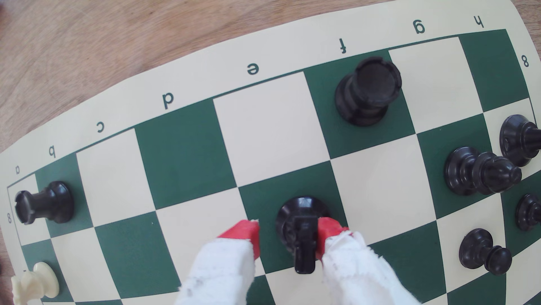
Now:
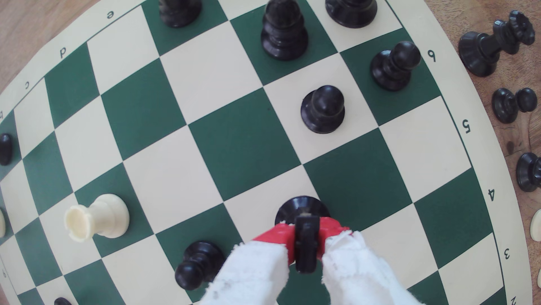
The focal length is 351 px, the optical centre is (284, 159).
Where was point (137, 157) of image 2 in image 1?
[286, 273]
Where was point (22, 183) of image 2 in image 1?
[94, 255]
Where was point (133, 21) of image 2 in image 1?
[288, 94]
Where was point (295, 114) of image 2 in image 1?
[454, 249]
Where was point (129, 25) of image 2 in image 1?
[283, 99]
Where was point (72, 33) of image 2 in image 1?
[182, 75]
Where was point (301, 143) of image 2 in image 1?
[452, 275]
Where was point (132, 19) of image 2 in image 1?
[287, 90]
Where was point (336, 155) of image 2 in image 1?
[472, 285]
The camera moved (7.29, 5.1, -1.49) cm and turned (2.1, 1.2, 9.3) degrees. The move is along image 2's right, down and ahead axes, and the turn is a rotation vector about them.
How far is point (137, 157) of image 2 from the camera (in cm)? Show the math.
Match in image 1: (286, 273)
Lens distortion: too large to triangulate
Depth ≈ 14.7 cm
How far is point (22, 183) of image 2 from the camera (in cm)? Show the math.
Match in image 1: (94, 255)
Lens distortion: too large to triangulate
Depth ≈ 14.9 cm
